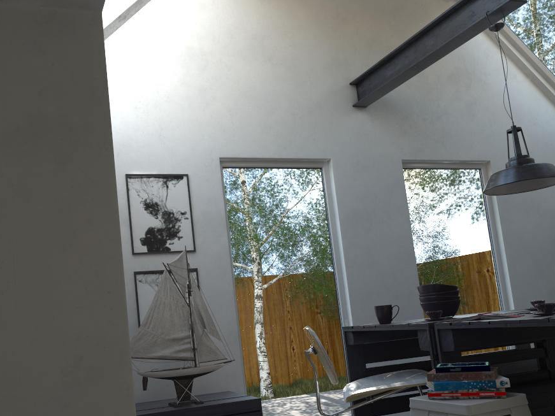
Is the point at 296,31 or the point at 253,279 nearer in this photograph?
the point at 253,279

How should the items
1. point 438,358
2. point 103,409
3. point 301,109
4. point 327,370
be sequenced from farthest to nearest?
point 301,109 → point 327,370 → point 438,358 → point 103,409

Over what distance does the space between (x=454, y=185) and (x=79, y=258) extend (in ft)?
13.6

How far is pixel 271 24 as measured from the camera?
4756 mm

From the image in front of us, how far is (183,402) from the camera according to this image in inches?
129

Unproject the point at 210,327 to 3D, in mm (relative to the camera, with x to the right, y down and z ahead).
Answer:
(-427, 758, 3471)

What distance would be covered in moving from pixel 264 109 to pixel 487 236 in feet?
7.85

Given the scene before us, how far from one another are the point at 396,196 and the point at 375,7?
67.2 inches

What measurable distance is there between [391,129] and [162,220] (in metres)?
2.24

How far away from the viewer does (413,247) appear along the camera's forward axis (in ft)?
16.1

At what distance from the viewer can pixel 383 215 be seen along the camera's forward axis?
4.84 metres

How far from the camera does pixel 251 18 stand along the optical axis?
4.68 m

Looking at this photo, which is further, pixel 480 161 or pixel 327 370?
pixel 480 161

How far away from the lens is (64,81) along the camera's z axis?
6.72ft

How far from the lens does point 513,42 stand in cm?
583

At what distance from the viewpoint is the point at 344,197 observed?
470 centimetres

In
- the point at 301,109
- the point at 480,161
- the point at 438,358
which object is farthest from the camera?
the point at 480,161

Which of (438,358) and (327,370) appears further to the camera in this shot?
(327,370)

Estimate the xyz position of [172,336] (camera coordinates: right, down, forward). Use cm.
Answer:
(-65, 79, 335)

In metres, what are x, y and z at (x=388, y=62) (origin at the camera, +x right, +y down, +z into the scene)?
(0.85, -1.12, 4.63)

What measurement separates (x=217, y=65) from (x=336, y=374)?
101 inches

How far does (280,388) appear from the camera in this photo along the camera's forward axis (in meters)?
4.18

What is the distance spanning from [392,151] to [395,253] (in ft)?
2.87
